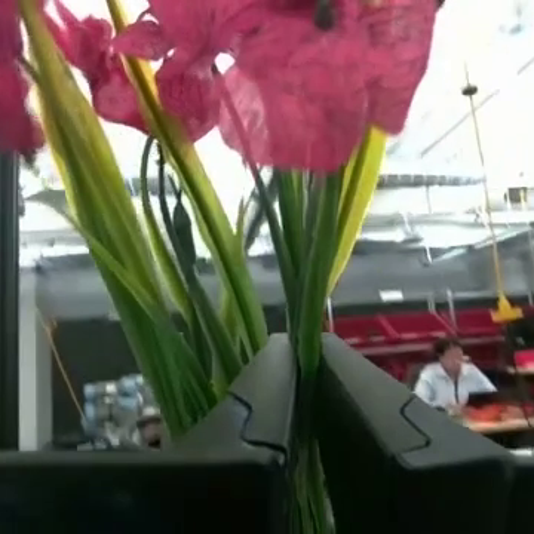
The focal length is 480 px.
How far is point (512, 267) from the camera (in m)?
4.730
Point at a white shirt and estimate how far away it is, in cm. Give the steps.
Pixel: (444, 392)
Edge pixels: (416, 384), (493, 384)
Size in pixels = 493 - 416 = 77 px
Physical size ≈ 50.6 cm
Distance from the camera = focal length · physical size / size in pixels = 480 · 50.6 / 77 = 315.4 cm
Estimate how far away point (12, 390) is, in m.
0.485
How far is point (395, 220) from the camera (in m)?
4.726
